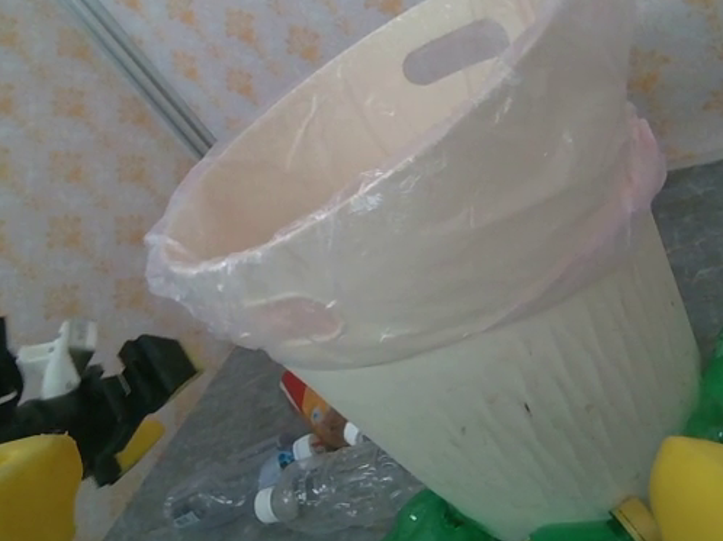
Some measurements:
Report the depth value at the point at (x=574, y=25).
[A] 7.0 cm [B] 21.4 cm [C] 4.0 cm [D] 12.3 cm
B

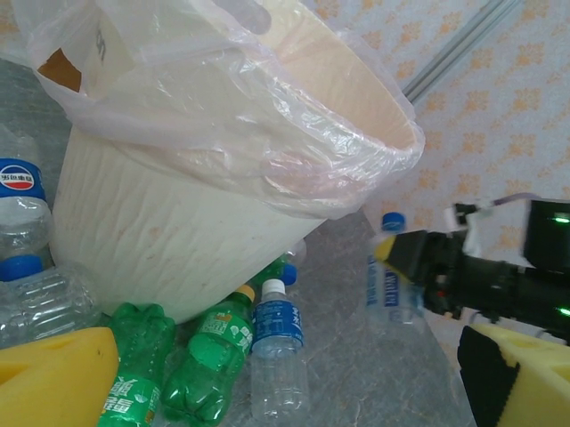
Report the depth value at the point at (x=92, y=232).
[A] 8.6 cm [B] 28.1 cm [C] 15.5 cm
B

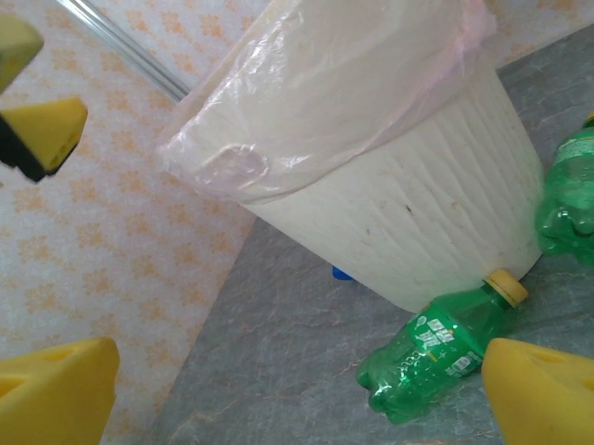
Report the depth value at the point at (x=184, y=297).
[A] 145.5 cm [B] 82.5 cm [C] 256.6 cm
B

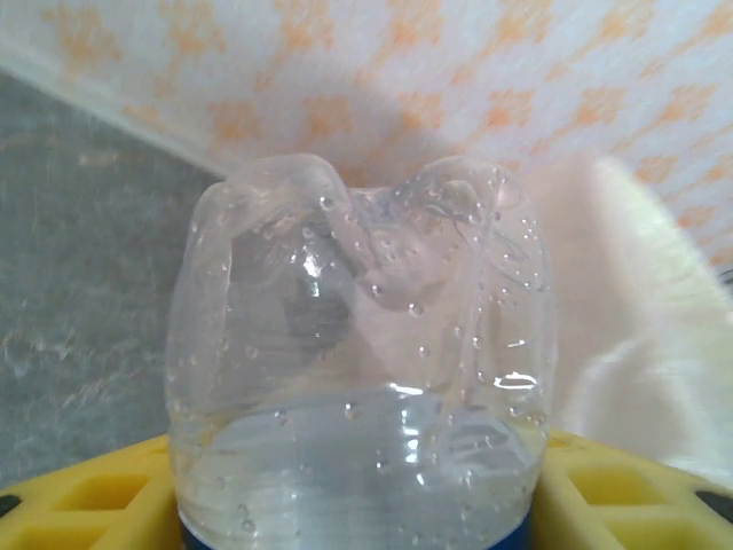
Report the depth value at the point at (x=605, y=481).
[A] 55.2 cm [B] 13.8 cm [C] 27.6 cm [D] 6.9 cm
D

